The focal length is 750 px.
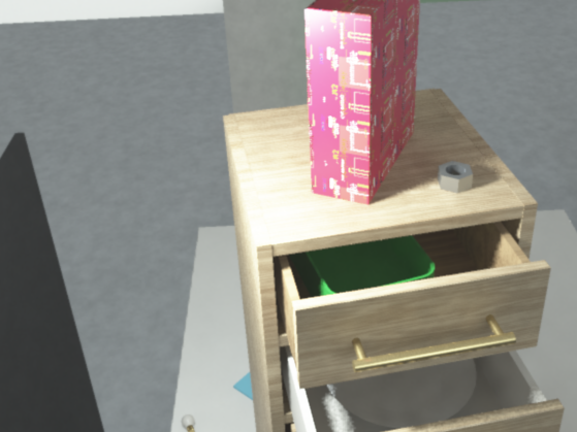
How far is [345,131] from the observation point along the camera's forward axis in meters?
0.720

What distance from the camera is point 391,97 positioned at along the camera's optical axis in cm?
75.6

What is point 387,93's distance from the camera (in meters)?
0.740

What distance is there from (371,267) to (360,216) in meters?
0.128

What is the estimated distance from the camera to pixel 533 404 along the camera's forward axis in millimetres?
715

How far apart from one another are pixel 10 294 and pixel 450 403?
102.7 cm

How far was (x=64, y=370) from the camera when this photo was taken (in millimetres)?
1868

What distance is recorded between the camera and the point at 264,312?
75.9 centimetres

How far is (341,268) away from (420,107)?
0.753 feet

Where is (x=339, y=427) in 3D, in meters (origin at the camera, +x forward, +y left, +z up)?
(0.829, -0.055, -0.229)

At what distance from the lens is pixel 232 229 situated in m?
1.775

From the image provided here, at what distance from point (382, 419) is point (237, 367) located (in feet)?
2.090

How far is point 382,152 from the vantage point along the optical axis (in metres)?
0.766

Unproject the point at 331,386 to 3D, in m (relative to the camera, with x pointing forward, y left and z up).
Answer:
(0.848, -0.048, -0.189)
